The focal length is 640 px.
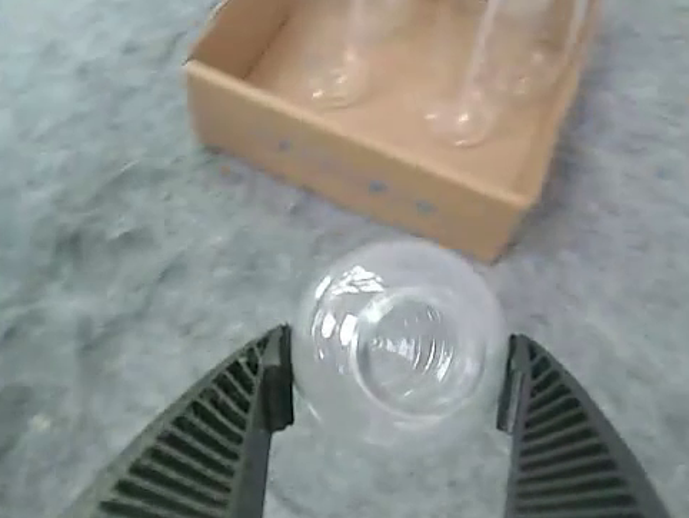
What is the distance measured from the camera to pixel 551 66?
0.345 meters

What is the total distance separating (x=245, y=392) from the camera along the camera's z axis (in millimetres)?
116

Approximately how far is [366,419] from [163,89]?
0.271 metres

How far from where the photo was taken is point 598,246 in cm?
31.4

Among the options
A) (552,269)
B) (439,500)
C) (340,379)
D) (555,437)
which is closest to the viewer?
(555,437)

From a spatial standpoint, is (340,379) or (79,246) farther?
(79,246)

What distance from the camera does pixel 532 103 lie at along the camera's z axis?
354mm

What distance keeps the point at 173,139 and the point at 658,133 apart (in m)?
0.264

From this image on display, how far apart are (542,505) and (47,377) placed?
232 mm

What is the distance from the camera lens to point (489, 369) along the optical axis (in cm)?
12.7

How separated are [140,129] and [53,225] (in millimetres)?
66

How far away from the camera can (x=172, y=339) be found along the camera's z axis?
278mm

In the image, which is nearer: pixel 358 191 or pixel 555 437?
pixel 555 437

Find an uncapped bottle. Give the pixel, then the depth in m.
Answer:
(399, 326), 0.130 m

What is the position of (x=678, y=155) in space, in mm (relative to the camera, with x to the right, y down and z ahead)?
(184, -57, 346)

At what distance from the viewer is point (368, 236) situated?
30.7cm

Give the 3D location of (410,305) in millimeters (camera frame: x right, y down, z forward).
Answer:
(14, 9, 131)

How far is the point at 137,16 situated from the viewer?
0.375 metres
